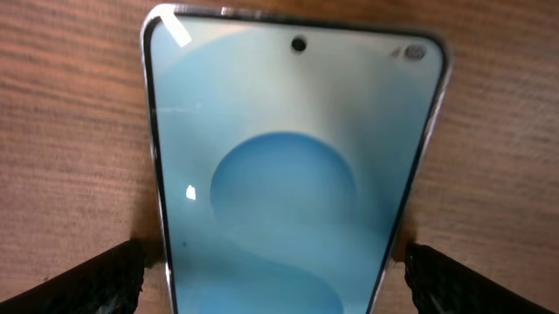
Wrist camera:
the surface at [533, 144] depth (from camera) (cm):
8.3
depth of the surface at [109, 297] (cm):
8.0
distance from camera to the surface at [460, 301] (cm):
7.1
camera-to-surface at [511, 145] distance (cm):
8.3
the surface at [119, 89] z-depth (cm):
7.4
